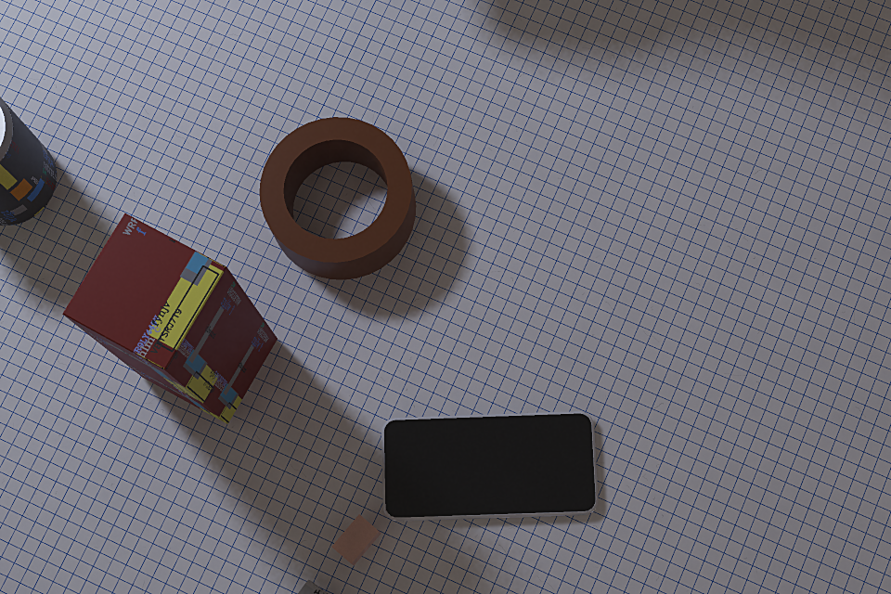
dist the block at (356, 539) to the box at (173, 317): 23.7 centimetres
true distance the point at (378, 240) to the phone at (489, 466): 18.1 centimetres
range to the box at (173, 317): 87.5 centimetres
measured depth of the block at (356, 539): 101.9 centimetres
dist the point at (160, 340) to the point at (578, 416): 32.3 centimetres
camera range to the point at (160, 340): 87.2 centimetres
